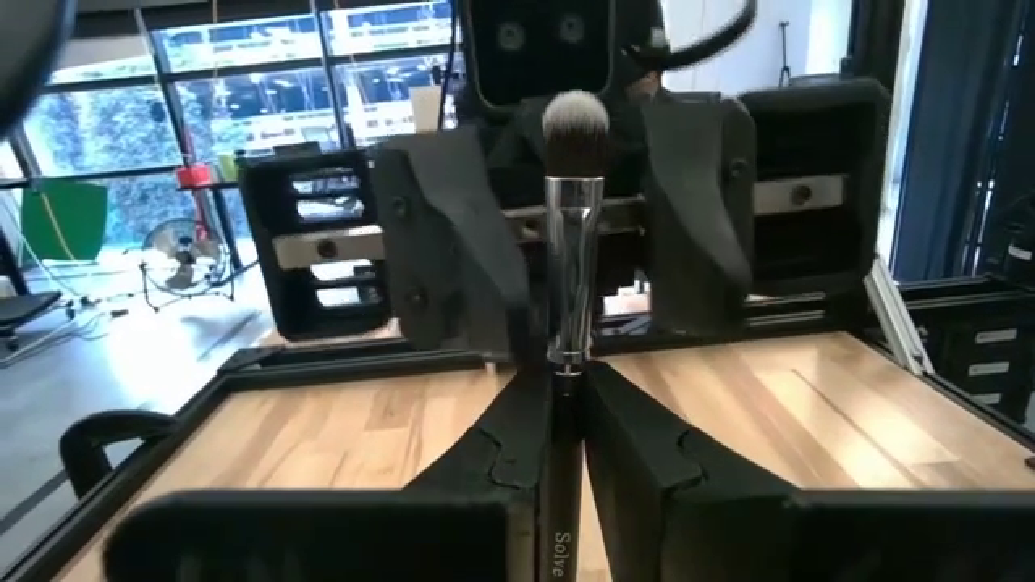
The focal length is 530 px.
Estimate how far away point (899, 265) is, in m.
2.59
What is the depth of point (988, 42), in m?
2.04
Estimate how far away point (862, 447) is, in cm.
41.4
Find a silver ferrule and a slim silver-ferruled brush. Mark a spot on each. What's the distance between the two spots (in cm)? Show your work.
Silver ferrule: pixel (573, 193), depth ~ 9.3 cm
Slim silver-ferruled brush: pixel (576, 122), depth ~ 8.9 cm
Gap across the image ~ 1.1 cm
Depth gap = 9.3 - 8.9 = 0.4 cm
Distance = sqrt(gap across the image**2 + depth gap**2) = sqrt(1.1**2 + 0.4**2) = 1.2 cm
